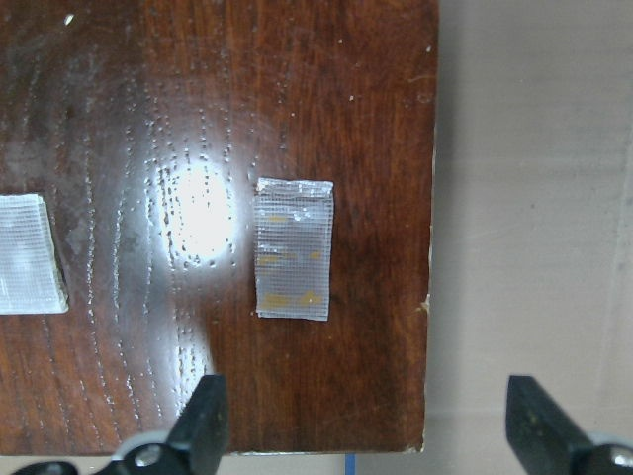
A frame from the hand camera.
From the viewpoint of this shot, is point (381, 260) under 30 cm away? Yes
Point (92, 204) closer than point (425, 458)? Yes
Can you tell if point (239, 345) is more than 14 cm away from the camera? Yes
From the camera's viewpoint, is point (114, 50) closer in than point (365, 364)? Yes
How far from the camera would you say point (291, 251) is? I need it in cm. It's about 18.9 cm away.
